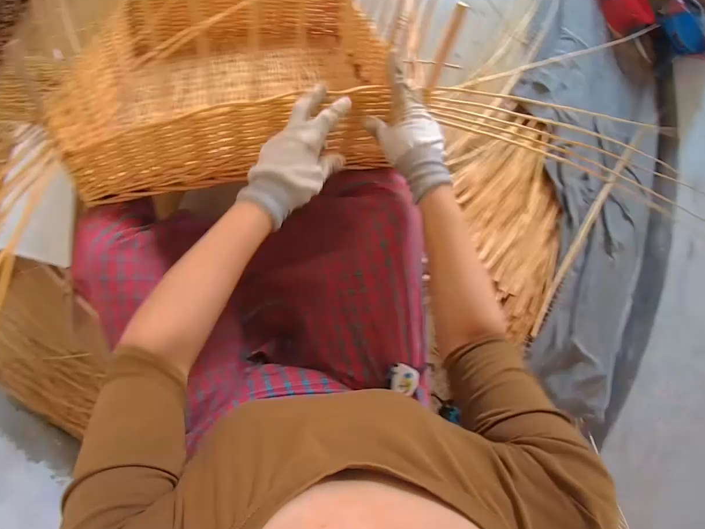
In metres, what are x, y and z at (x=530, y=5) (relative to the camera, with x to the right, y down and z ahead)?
(0.736, -0.996, 0.993)

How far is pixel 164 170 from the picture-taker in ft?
1.515

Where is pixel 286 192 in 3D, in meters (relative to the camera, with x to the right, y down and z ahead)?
(-0.073, -0.080, 0.384)

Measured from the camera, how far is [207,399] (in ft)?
1.491

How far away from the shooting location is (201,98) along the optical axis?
61.2 centimetres

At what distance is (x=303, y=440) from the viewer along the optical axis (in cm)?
23.7

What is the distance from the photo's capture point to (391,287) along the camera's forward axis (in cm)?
49.4

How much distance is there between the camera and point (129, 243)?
41.3cm

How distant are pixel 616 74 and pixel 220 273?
1.687 meters

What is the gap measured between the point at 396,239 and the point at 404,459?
31.1 centimetres

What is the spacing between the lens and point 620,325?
104.8 centimetres

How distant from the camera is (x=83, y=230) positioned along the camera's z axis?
0.418 m

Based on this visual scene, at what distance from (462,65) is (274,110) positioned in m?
0.775

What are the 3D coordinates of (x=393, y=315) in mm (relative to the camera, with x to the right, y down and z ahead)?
(59, 72, 500)

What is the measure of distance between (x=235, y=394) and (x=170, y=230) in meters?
0.286

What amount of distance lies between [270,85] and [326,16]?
0.956 ft

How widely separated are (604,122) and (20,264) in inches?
78.38

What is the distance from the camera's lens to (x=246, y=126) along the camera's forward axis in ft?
1.485
